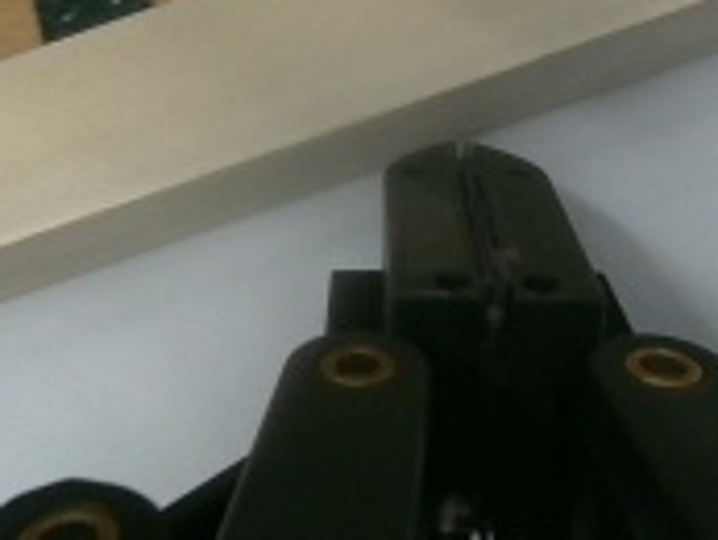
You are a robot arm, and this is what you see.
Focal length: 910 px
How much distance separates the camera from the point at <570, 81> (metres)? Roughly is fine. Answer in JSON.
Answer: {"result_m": 0.11}
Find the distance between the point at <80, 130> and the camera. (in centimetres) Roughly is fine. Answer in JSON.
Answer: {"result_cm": 11}
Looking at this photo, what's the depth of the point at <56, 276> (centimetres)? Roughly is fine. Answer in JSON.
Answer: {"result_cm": 12}
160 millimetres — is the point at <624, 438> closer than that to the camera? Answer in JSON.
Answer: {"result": true}
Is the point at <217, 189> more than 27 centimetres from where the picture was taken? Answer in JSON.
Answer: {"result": false}
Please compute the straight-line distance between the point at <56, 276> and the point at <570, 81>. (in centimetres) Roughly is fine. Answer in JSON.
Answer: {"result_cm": 7}
